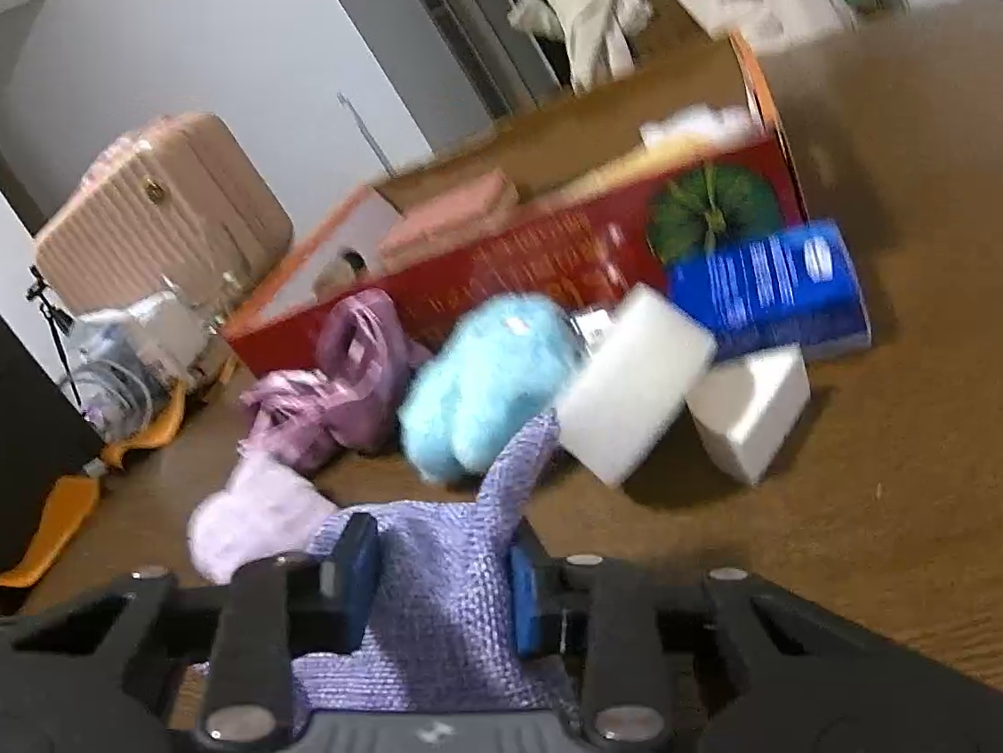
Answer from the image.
i need the depth for the white foam block located at (631, 388)
Round it.
=> 0.19 m.
How far is the blue carton from me, looking through this camera? Round it.
=> 0.21 m.
What's the biggest dimension of the white foam block located at (631, 388)? Round it.
=> 0.06 m.
How much jaw opening does the white foam block located at (631, 388) require? Round it.
=> 0.03 m.
Depth to the blue plush, please. Round it.
=> 0.25 m.
